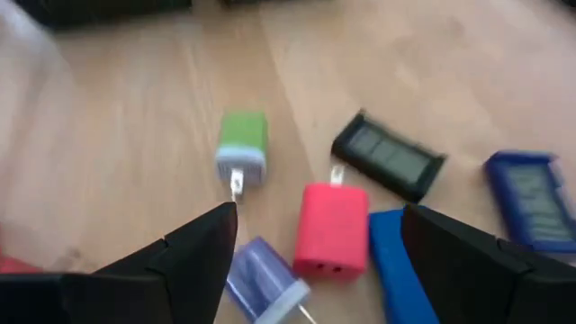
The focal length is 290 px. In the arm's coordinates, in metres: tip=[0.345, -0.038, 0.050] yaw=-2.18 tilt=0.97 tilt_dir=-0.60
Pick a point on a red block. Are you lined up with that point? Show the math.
Red block: at (330, 256)
Spot straight below the gripper: (314, 232)
Gap right in the image: about 0.006 m
Gap up in the image: about -0.010 m
Image right, in the arm's axes = (cos(yaw), sin(yaw)) = (cos(-2.18), sin(-2.18)) = (-0.572, -0.820)
Image up, in the arm's axes = (-sin(yaw), cos(yaw)) = (0.820, -0.572)
Move = gap right * image right + gap up * image up = 0.006 * (-0.572, -0.820) + (-0.010) * (0.820, -0.572) = (-0.012, 0.001) m
Target = tip + move = (0.345, -0.038) + (-0.012, 0.001) = (0.333, -0.037) m
Length of the move = sqrt((-0.012)^2 + 0.001^2) = 0.012 m
Lined up (within 0.02 m)? 0.012 < 0.02, so yes
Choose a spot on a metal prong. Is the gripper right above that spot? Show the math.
Metal prong: at (237, 176)
Spot straight below the gripper: (314, 232)
Gap right in the image: about -0.039 m
Gap up in the image: about 0.037 m
Image right, in the arm's axes = (cos(yaw), sin(yaw)) = (cos(-2.18), sin(-2.18)) = (-0.572, -0.820)
Image up, in the arm's axes = (-sin(yaw), cos(yaw)) = (0.820, -0.572)
Move = gap right * image right + gap up * image up = -0.039 * (-0.572, -0.820) + 0.037 * (0.820, -0.572) = (0.053, 0.011) m
Target = tip + move = (0.345, -0.038) + (0.053, 0.011) = (0.398, -0.027) m
Length of the move = sqrt(0.053^2 + 0.011^2) = 0.054 m
Lined up (within 0.02 m)? 0.054 >= 0.02, so no
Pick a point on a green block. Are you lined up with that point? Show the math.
Green block: at (245, 125)
Spot straight below the gripper: (314, 232)
Gap right in the image: about -0.035 m
Gap up in the image: about 0.063 m
Image right, in the arm's axes = (cos(yaw), sin(yaw)) = (cos(-2.18), sin(-2.18)) = (-0.572, -0.820)
Image up, in the arm's axes = (-sin(yaw), cos(yaw)) = (0.820, -0.572)
Move = gap right * image right + gap up * image up = -0.035 * (-0.572, -0.820) + 0.063 * (0.820, -0.572) = (0.072, -0.007) m
Target = tip + move = (0.345, -0.038) + (0.072, -0.007) = (0.417, -0.045) m
Length of the move = sqrt(0.072^2 + (-0.007)^2) = 0.072 m
Lined up (within 0.02 m)? 0.072 >= 0.02, so no
